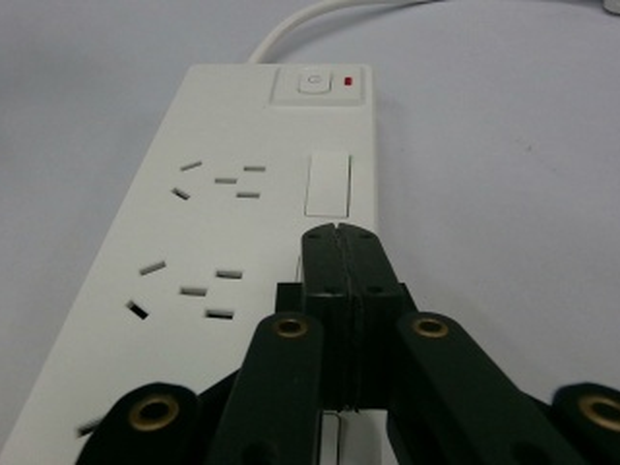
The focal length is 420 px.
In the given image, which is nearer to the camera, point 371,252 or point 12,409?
point 371,252

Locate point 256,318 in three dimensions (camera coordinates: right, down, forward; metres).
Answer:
(-0.014, 0.023, 0.110)

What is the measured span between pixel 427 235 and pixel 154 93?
163 mm

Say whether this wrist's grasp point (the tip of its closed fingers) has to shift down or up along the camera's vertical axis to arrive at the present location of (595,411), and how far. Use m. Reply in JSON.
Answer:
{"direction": "down", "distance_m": 0.017}

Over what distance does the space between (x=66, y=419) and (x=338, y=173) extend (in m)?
0.103

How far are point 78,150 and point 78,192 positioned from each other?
0.030 metres

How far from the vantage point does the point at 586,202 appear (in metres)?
0.162

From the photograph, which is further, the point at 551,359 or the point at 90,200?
the point at 90,200

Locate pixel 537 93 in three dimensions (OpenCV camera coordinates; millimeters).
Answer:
(111, -68, 206)

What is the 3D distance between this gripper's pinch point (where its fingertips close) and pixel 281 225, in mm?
24

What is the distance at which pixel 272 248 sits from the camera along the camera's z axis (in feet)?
0.409

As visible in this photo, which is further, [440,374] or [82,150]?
[82,150]

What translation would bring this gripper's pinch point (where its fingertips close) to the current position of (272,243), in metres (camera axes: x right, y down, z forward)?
(-0.017, -0.003, 0.013)

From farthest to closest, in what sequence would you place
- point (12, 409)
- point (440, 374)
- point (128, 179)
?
1. point (128, 179)
2. point (12, 409)
3. point (440, 374)

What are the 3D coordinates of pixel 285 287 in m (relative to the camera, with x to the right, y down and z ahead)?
(-0.005, 0.012, 0.093)

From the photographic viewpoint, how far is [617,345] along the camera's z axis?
0.414 feet

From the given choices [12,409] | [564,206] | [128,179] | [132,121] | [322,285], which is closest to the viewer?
[322,285]

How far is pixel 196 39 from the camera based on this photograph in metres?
0.259

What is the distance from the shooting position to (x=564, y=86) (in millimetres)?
209

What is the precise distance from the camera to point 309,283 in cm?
8.0

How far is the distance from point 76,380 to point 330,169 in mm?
96

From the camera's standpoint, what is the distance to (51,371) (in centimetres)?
10.4

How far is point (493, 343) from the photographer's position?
128 millimetres

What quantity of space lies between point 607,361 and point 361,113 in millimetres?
114

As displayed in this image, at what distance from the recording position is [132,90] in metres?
0.227

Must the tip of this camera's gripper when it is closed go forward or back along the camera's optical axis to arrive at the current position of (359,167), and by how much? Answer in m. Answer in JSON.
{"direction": "forward", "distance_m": 0.032}

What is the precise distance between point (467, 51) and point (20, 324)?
247 millimetres
